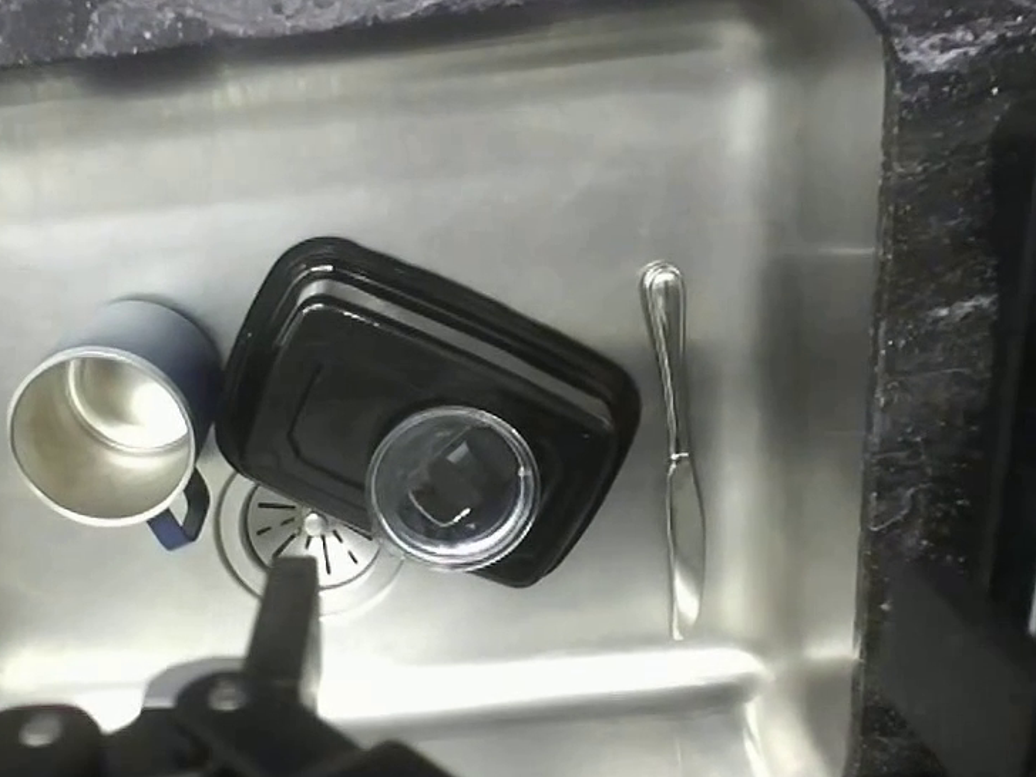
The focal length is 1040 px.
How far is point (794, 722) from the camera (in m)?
0.568
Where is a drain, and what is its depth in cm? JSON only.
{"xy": [275, 522], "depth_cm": 61.3}
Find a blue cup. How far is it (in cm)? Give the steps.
Pixel: (117, 413)
Edges: (91, 524), (131, 301)
Size in the image = sqrt((131 - 91)^2 + (524 - 301)^2) = 227 px
True size ≈ 11.6 cm
Depth = focal length * true size / size in the image = 1040 * 11.6 / 227 = 53.1 cm
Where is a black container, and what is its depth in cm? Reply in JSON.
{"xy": [419, 377], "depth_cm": 52.5}
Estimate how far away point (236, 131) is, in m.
0.525
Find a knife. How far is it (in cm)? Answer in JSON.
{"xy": [673, 409], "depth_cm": 57.8}
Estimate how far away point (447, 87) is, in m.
0.516
